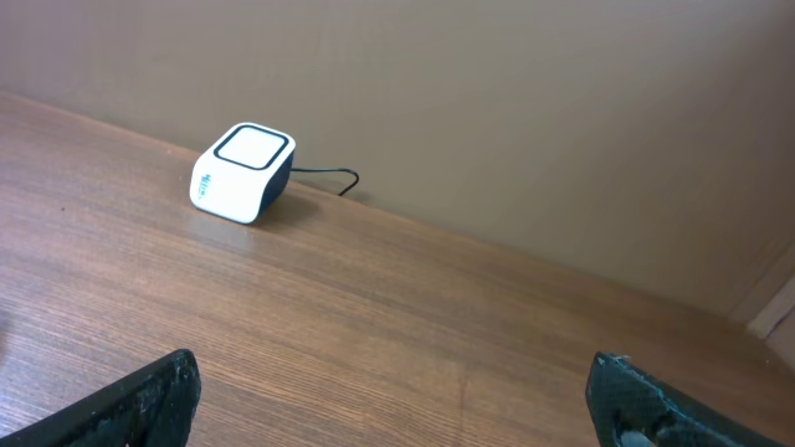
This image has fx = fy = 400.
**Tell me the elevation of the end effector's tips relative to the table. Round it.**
7 inches.

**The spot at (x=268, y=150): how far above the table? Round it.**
3 inches.

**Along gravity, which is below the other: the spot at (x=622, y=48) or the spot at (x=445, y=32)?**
The spot at (x=445, y=32).

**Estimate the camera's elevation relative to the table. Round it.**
10 inches.

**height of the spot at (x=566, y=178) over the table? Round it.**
5 inches.

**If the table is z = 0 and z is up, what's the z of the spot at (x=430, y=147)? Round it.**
4 inches.

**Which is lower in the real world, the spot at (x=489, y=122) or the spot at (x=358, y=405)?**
The spot at (x=358, y=405).

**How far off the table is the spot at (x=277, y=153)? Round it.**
3 inches.

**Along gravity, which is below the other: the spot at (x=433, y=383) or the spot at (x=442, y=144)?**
The spot at (x=433, y=383).

